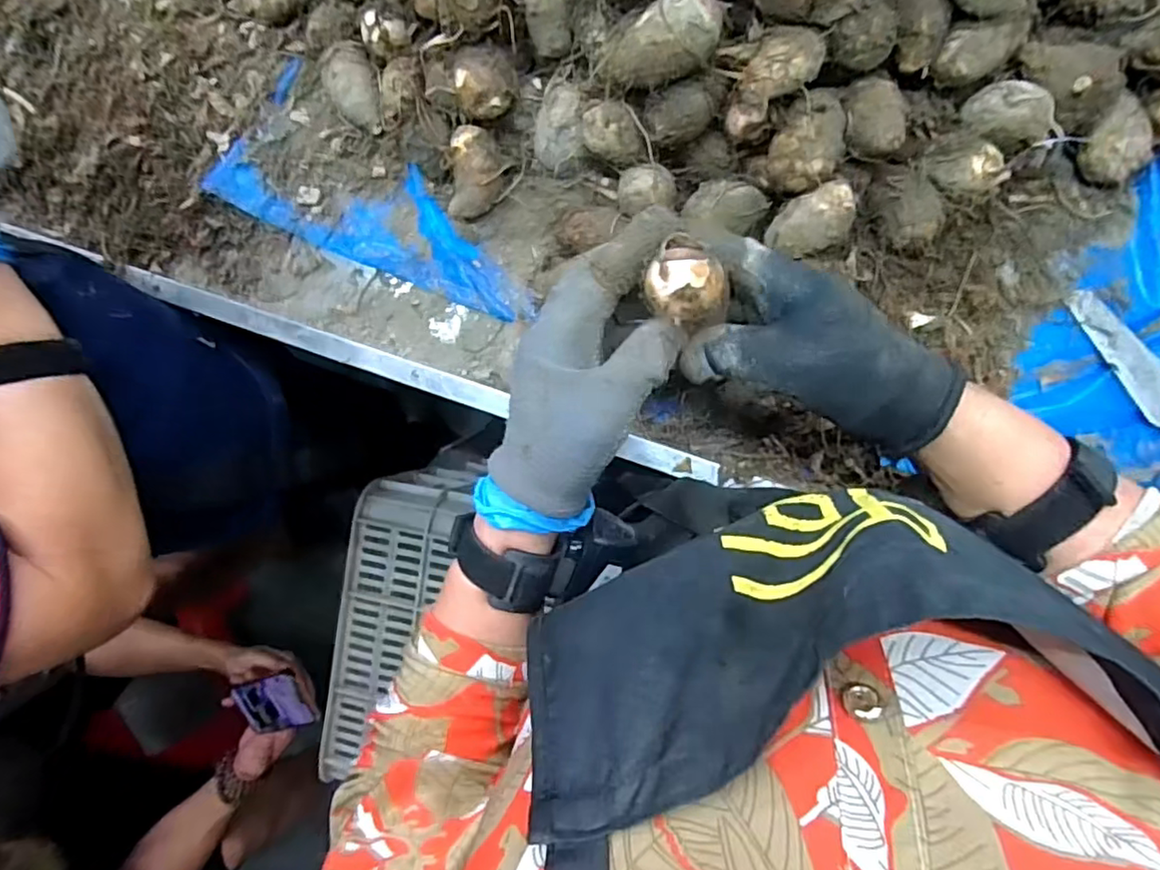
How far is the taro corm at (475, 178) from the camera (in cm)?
47.9
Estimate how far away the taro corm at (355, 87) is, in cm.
49.6
